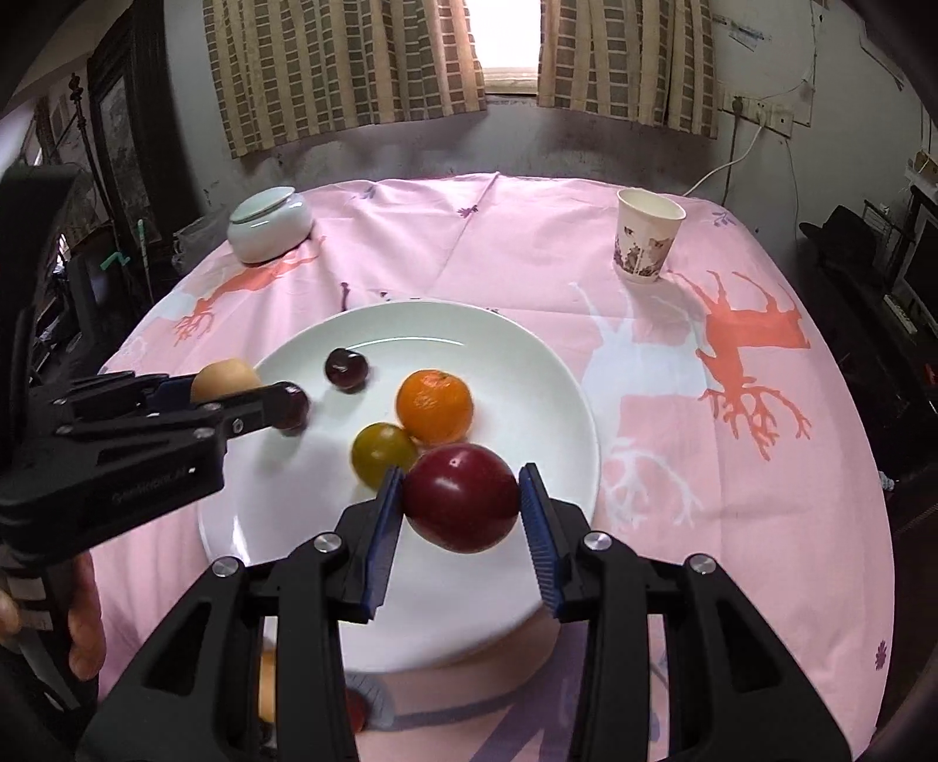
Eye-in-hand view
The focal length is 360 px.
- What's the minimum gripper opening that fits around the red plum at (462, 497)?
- 0.039 m, roughly.
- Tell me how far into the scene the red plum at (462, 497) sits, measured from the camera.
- It's roughly 0.104 m from the lens.
